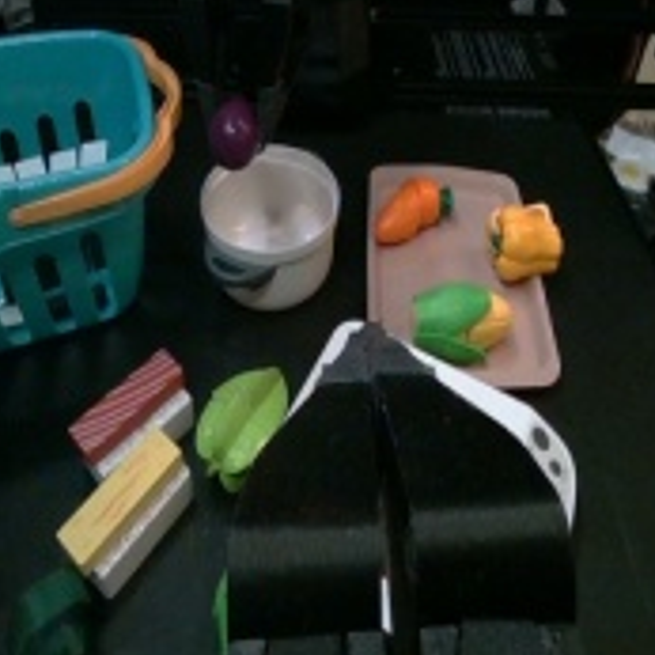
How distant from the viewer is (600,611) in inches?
15.55

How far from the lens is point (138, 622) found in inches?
14.96

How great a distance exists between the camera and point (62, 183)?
42.5 centimetres

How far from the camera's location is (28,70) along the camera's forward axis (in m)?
0.56

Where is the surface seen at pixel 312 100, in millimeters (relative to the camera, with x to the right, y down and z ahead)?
(-19, -219, 747)

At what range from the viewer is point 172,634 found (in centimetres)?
37.7

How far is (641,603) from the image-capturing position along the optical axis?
39.9cm

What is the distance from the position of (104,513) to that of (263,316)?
0.674 ft

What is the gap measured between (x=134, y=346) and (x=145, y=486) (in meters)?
0.15

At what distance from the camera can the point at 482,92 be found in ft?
2.56

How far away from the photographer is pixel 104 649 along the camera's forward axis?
1.215 feet

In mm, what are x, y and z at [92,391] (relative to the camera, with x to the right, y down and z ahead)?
(-191, 39, 489)

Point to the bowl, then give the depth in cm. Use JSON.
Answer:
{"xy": [266, 221], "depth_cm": 59.0}

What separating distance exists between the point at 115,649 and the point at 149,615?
24 mm

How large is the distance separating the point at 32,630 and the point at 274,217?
1.128 ft

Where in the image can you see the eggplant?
(232, 130)
